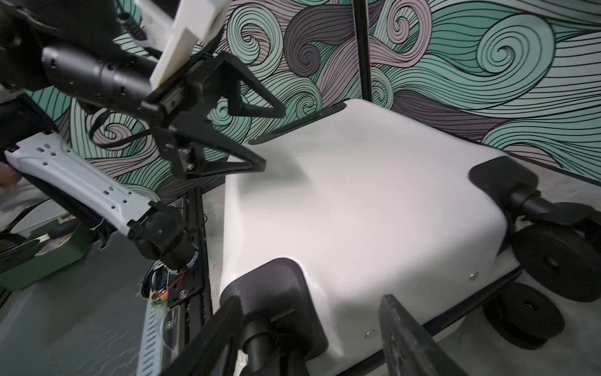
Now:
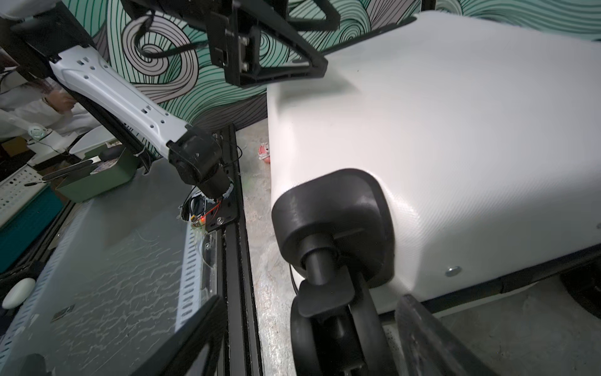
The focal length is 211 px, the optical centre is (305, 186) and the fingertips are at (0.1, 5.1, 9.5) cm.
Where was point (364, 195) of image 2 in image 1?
[291, 282]
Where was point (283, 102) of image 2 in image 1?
[236, 186]
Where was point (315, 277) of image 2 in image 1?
[253, 363]
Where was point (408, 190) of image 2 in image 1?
[325, 274]
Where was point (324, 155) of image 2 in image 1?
[266, 243]
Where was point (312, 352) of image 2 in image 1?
out of view
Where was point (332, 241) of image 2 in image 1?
[270, 324]
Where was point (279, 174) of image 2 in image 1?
[228, 262]
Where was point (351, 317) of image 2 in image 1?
out of view
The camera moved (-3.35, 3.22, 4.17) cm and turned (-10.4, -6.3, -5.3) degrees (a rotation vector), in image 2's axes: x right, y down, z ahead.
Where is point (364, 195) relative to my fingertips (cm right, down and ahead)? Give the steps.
Same point in image 1: (291, 282)
Lens distortion: small
Corrected for the turn = (291, 282) rotated by (10.4, 6.3, 5.3) degrees = (308, 238)
Disparity in x = 308 - 364 = -56 px
Pixels from centre = 308 - 305 = 3 px
Depth = (focal length · move right - pixels from centre · move ahead) / disparity = (211 · (-3.35) - 3 · 4.17) / (-56) = (-706.85 - 12.51) / (-56) = -719.36 / (-56) = 12.8 cm
Right of the camera = (x - centre x) · depth / focal length = (364 - 305) · 12.8 / 211 = 3.6 cm
Down from the camera = (y - centre y) · depth / focal length = (195 - 186) · 12.8 / 211 = 0.5 cm
From the fingertips = (right, down, depth) - fingertips = (3.6, 0.5, 12.8) - (0.1, 5.1, 9.5) = (3.5, -4.6, 3.3) cm
Between the fingers? no
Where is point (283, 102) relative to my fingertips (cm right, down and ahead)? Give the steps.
Same point in image 1: (236, 186)
Lens distortion: small, but non-square pixels can throw off triangulation
Estimated depth ≈ 23.1 cm
Right of the camera ≈ -2.4 cm
Down from the camera ≈ -8.6 cm
From the fingertips = (right, down, depth) - fingertips = (-2.4, -8.6, 23.1) - (0.1, 5.1, 9.5) = (-2.5, -13.7, 13.6) cm
Between the fingers? no
